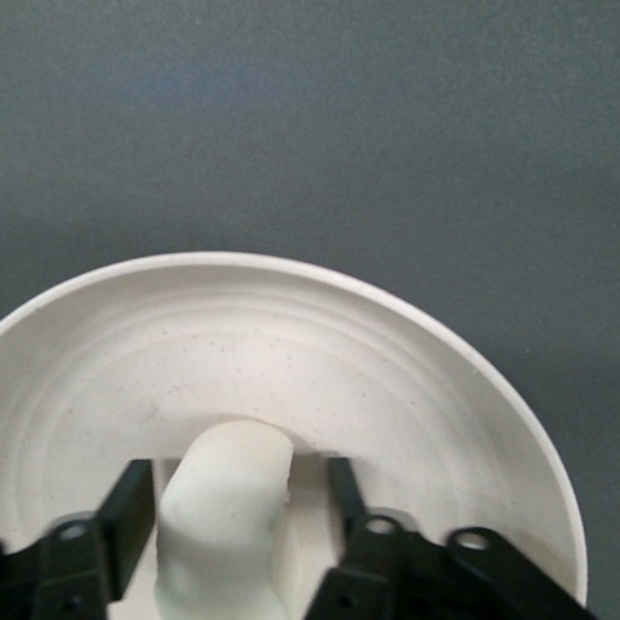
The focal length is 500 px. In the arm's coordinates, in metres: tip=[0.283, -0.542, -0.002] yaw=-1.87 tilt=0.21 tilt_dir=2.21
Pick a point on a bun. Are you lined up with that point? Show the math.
Bun: at (224, 516)
Going straight down, the gripper lands at: (241, 504)
Gap right in the picture ≈ 0.002 m
Gap up in the picture ≈ 0.018 m (measured in the arm's xy plane; from this camera angle, the point appears below the landing spot)
Picture right, in the arm's axes = (cos(yaw), sin(yaw)) = (cos(-1.87), sin(-1.87)) = (-0.295, -0.956)
Picture up, in the arm's axes = (-sin(yaw), cos(yaw)) = (0.956, -0.295)
Move = gap right * picture right + gap up * picture up = 0.002 * (-0.295, -0.956) + 0.018 * (0.956, -0.295) = (0.017, -0.007) m
New position = tip + move = (0.283, -0.542) + (0.017, -0.007) = (0.300, -0.549) m
Distance to move = sqrt(0.017^2 + (-0.007)^2) = 0.018 m
Lined up (within 0.02 m)? 0.018 < 0.02, so yes
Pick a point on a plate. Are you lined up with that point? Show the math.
Plate: at (243, 337)
Going straight down, the gripper lands at: (241, 504)
Gap right in the picture ≈ 0.003 m
Gap up in the picture ≈ 0.056 m
Picture right, in the arm's axes = (cos(yaw), sin(yaw)) = (cos(-1.87), sin(-1.87)) = (-0.295, -0.956)
Picture up, in the arm's axes = (-sin(yaw), cos(yaw)) = (0.956, -0.295)
Move = gap right * picture right + gap up * picture up = 0.003 * (-0.295, -0.956) + 0.056 * (0.956, -0.295) = (0.053, -0.019) m
New position = tip + move = (0.283, -0.542) + (0.053, -0.019) = (0.336, -0.561) m
Distance to move = sqrt(0.053^2 + (-0.019)^2) = 0.056 m
Lined up (within 0.02 m)? 0.056 >= 0.02, so no
